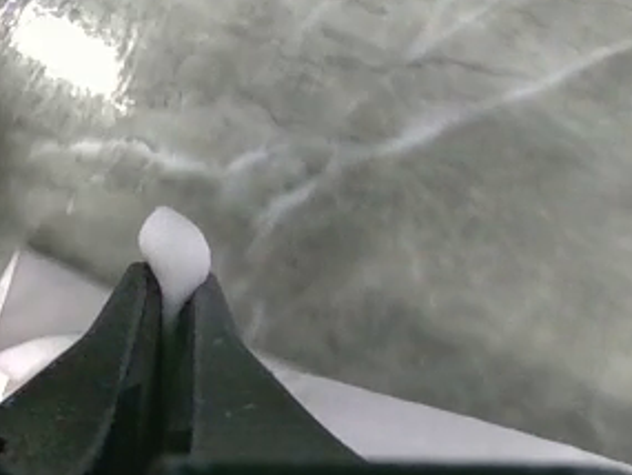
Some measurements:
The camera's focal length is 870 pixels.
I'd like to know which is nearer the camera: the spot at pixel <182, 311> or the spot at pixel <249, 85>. the spot at pixel <182, 311>
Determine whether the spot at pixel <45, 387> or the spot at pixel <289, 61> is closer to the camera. the spot at pixel <45, 387>
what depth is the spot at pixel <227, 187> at 23.4 cm
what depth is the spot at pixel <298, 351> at 24.5 cm
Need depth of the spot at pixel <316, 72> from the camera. 23.2 cm
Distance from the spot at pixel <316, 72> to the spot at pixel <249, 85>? 1.8 cm
